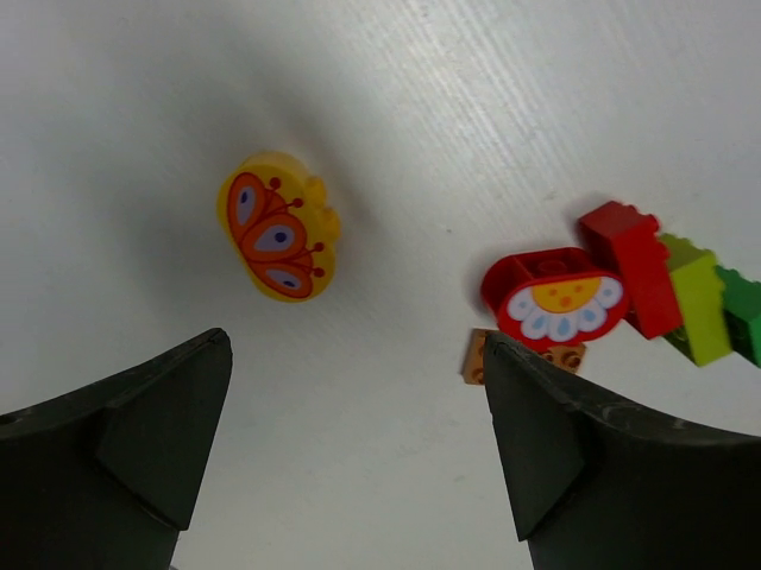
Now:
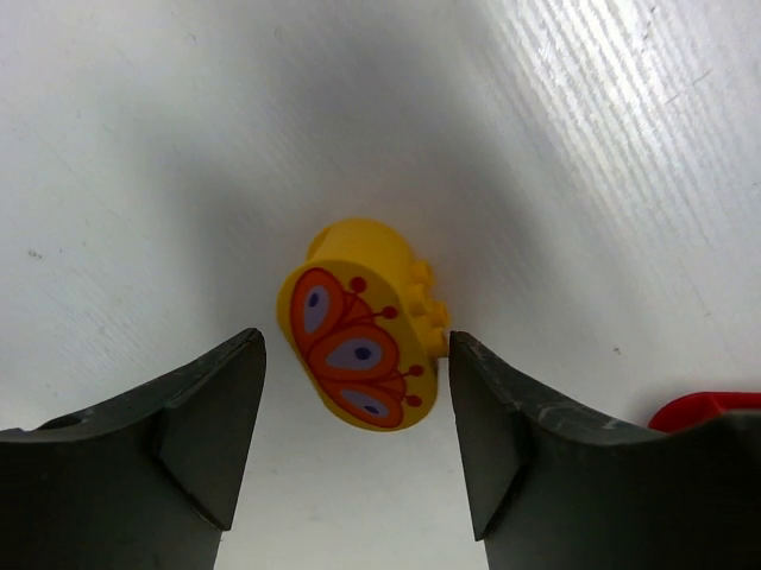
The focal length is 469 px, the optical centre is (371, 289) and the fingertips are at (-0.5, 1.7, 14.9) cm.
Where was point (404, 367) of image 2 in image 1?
[311, 245]
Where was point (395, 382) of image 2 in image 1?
[304, 258]
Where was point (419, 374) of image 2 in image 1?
[321, 250]
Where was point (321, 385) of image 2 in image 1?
[251, 267]
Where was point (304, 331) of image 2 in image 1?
[238, 224]
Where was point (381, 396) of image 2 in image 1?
[295, 271]
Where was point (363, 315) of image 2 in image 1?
[280, 206]
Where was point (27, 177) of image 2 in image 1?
out of view
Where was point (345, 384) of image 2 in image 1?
[269, 264]
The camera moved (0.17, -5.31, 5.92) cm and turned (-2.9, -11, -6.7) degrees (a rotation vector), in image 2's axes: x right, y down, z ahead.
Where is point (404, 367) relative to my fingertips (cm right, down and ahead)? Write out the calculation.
In image 1: (311, 245)
Lens distortion: small
Corrected for the turn = (311, 245) rotated by (2.9, 11, 6.7) degrees = (408, 220)
Disparity in y = 220 - 367 = -147 px
Pixels from centre = 220 - 289 = -69 px
Depth = (focal length × move down - pixels from centre × move ahead) / disparity = (469 × (-5.31) - (-69) × 5.92) / (-147) = (-2490.39 - (-408.48)) / (-147) = -2081.91 / (-147) = 14.2 cm
Right of the camera = (x - centre x) × depth / focal length = (404 - 371) × 14.2 / 469 = 1.0 cm
Down from the camera = (y - centre y) × depth / focal length = (367 - 289) × 14.2 / 469 = 2.4 cm
Offset = (right, down, depth) - fingertips = (1.0, 2.4, 14.2) - (-0.5, 1.7, 14.9) = (1.5, 0.7, -0.7) cm
Between the fingers? yes
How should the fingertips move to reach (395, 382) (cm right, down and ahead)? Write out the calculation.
In image 1: (304, 258)
Lens distortion: small
Corrected for the turn = (304, 258) rotated by (2.9, 11, 6.7) degrees = (400, 232)
Disparity in y = 232 - 382 = -150 px
Pixels from centre = 232 - 289 = -57 px
Depth = (focal length × move down - pixels from centre × move ahead) / disparity = (469 × (-5.31) - (-57) × 5.92) / (-150) = (-2490.39 - (-337.44)) / (-150) = -2152.95 / (-150) = 14.4 cm
Right of the camera = (x - centre x) × depth / focal length = (395 - 371) × 14.4 / 469 = 0.7 cm
Down from the camera = (y - centre y) × depth / focal length = (382 - 289) × 14.4 / 469 = 2.9 cm
Offset = (right, down, depth) - fingertips = (0.7, 2.9, 14.4) - (-0.5, 1.7, 14.9) = (1.2, 1.2, -0.5) cm
Between the fingers? yes
